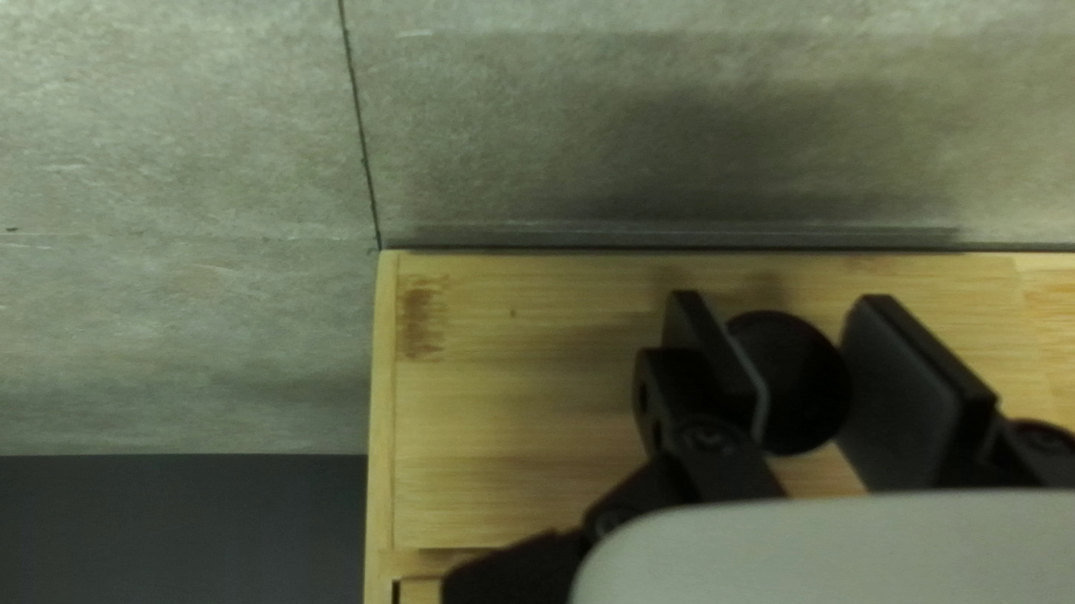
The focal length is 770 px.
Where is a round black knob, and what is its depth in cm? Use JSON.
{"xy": [790, 381], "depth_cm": 15.4}
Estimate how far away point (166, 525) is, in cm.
49.5
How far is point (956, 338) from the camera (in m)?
0.181
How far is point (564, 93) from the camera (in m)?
0.150
